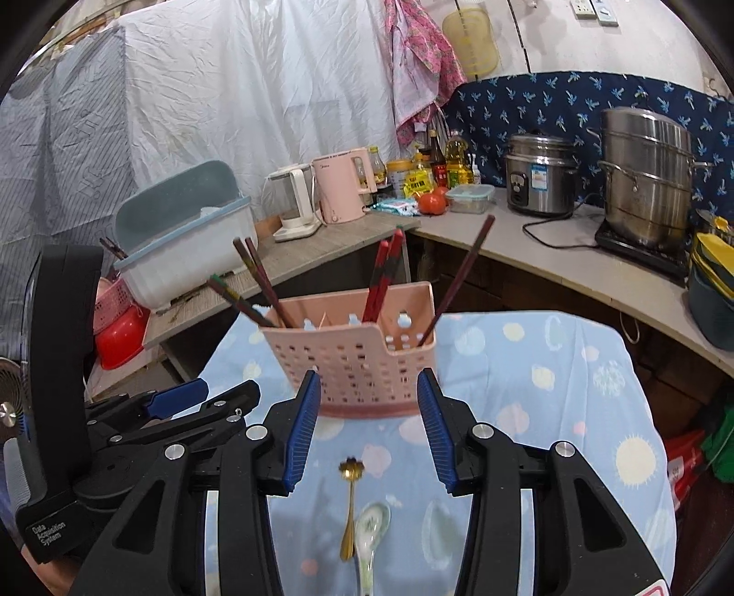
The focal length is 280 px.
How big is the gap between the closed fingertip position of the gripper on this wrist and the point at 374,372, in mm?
173

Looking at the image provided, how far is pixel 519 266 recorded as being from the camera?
558 millimetres

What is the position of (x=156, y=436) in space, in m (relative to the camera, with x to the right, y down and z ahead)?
(-0.086, 0.052, 0.083)

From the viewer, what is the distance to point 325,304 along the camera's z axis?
336 millimetres

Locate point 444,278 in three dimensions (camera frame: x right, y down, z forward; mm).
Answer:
(267, -108, 986)

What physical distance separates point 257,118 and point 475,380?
3.230ft

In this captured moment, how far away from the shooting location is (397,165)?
0.990 m

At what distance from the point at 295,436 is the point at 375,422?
0.276 metres

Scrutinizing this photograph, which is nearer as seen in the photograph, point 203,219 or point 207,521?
point 207,521

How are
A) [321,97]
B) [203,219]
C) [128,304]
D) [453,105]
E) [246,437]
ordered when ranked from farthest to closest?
[453,105], [321,97], [128,304], [203,219], [246,437]

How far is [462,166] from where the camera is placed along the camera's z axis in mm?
983

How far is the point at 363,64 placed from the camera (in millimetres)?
856

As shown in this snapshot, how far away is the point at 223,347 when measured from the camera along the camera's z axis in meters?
0.510

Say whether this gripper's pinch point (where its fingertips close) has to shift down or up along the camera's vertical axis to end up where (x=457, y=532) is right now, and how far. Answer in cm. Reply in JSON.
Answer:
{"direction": "down", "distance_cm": 17.6}

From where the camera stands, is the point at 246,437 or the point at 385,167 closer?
the point at 246,437

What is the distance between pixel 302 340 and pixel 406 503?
20.2 cm

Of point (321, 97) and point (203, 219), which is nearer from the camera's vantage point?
point (203, 219)

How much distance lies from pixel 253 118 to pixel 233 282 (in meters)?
0.578

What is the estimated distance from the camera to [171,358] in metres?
0.596

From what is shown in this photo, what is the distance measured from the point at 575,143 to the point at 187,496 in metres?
1.225

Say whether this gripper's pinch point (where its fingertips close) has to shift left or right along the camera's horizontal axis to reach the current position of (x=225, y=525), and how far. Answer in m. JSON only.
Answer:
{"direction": "left", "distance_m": 0.032}

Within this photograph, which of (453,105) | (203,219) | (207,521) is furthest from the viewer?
(453,105)

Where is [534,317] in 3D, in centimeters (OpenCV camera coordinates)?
(26.4, 1.4, 39.9)

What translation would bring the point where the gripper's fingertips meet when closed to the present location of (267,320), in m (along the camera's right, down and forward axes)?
(-0.113, -0.024, 0.173)

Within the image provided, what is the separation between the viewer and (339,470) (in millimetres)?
284

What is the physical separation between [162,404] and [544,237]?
81.9cm

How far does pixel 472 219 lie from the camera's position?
81.0 centimetres
